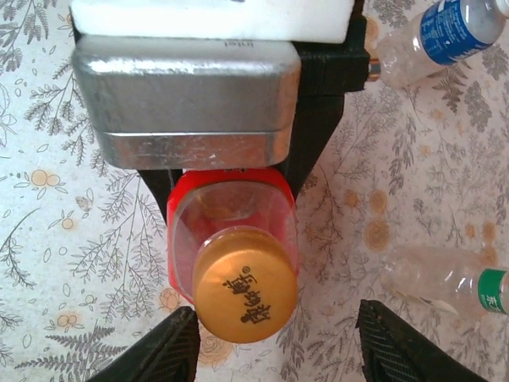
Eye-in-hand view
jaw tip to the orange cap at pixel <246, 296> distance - 1.3 centimeters
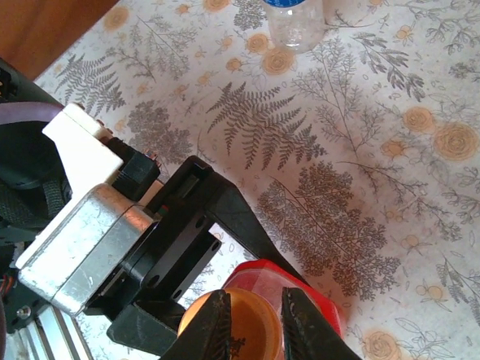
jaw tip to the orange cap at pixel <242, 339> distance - 1.1 centimeters
